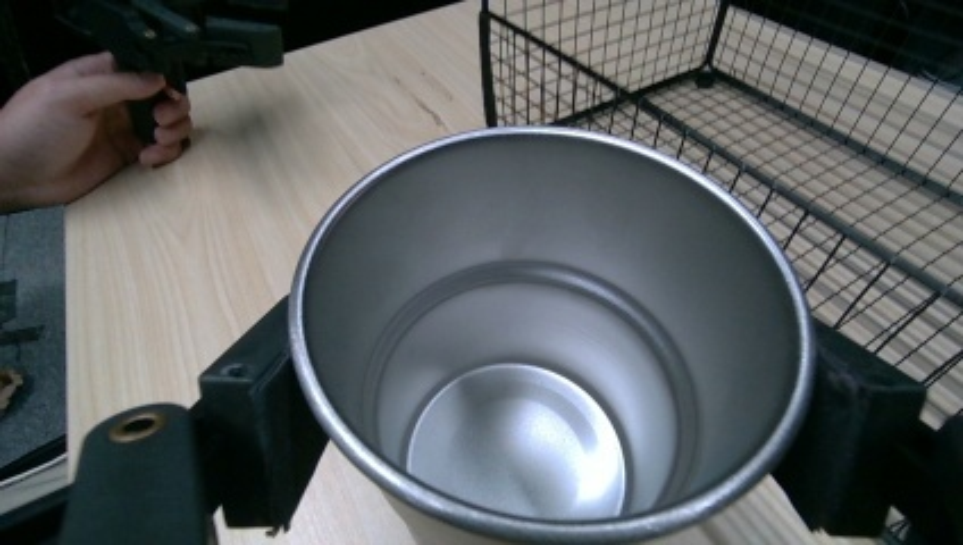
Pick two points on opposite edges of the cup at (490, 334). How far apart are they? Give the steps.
Actual size ≈ 6.8 cm
Endpoints: (289, 334), (811, 334)
Size in pixels = 811 - 289 = 522 px
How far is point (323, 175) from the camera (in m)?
0.348
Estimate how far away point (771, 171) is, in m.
0.321
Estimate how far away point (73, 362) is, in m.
0.256
